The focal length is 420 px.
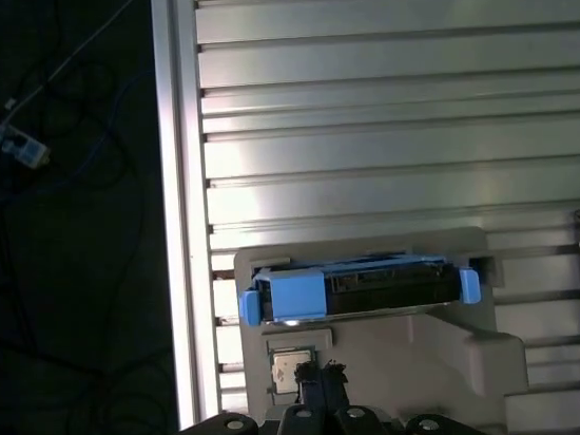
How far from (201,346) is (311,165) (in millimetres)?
181

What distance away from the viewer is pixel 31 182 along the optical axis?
1155mm

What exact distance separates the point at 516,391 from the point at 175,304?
0.257 metres

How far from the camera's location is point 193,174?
0.360 m

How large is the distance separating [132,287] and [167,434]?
423 mm

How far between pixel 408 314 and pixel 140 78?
1095 mm

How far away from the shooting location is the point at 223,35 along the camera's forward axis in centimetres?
36.8

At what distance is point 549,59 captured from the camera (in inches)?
14.65

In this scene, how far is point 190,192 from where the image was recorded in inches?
14.20

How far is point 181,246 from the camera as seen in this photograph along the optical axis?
35.5cm

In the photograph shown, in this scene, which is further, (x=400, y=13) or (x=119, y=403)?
(x=119, y=403)

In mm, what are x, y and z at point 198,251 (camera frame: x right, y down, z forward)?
(-78, 29, 356)

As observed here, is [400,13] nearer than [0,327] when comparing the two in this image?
Yes

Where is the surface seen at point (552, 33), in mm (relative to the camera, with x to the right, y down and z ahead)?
(233, -164, 374)

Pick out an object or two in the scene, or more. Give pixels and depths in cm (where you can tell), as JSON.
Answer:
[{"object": "grey holder", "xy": [448, 355], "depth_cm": 25.6}, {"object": "small square processor chip", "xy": [293, 367]}, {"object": "ribbed metal desk", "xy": [375, 112], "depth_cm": 36.7}]

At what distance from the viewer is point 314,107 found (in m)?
0.366

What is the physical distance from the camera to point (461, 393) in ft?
1.136
